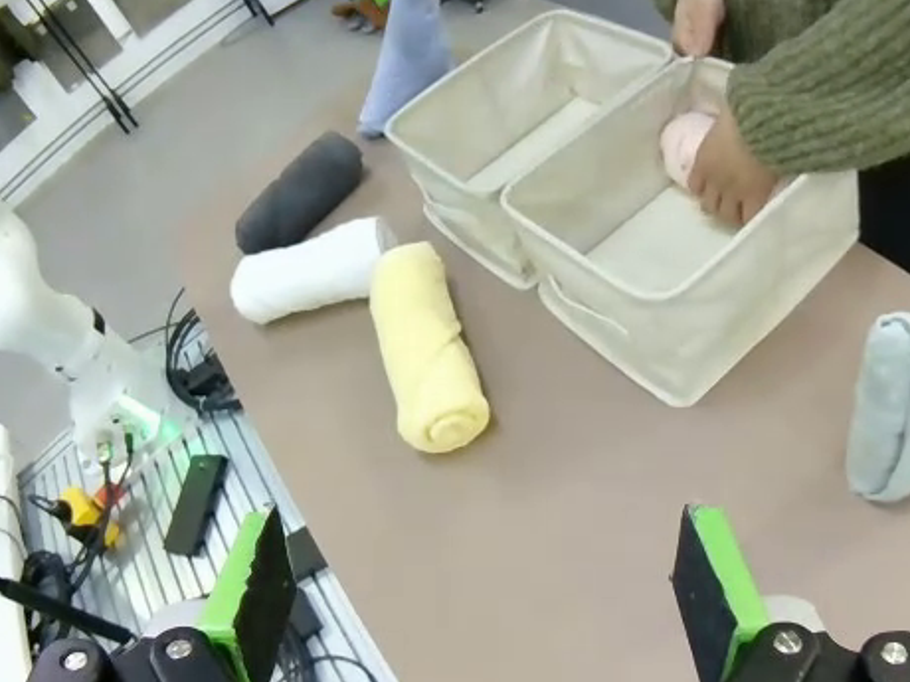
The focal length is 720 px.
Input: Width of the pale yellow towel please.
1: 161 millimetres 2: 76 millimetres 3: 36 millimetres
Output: 2
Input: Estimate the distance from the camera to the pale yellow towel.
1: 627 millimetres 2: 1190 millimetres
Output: 1
